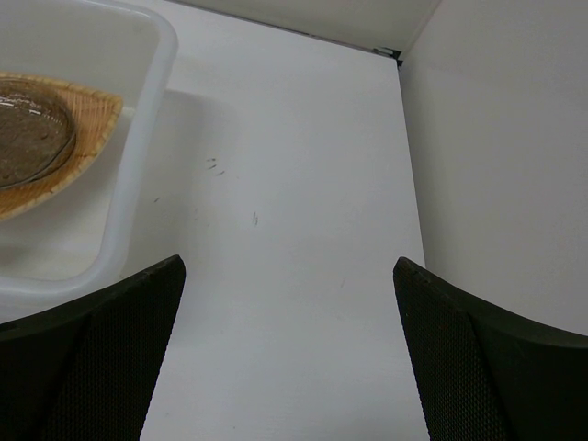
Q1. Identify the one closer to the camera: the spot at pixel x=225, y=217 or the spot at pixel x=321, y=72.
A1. The spot at pixel x=225, y=217

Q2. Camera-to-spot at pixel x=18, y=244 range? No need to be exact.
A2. 353 millimetres

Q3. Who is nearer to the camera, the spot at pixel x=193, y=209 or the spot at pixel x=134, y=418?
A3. The spot at pixel x=134, y=418

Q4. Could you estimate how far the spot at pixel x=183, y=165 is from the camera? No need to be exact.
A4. 440 millimetres

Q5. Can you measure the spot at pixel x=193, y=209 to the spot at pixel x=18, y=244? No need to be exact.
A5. 172 millimetres

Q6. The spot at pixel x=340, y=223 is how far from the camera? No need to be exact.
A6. 464 millimetres

